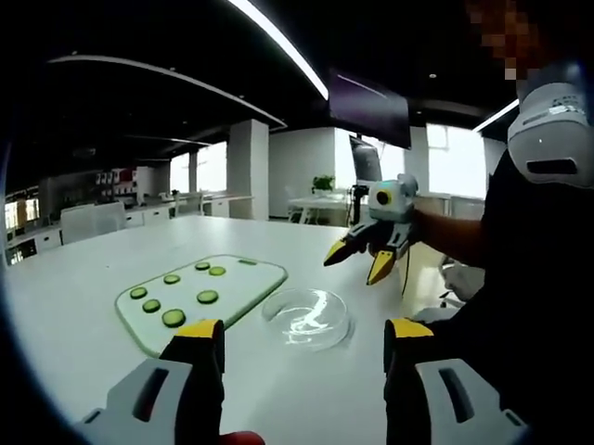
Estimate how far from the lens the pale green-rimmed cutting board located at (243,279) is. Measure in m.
0.32
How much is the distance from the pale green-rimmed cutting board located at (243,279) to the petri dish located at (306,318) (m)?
0.14
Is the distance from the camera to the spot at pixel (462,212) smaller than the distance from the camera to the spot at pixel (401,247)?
nope
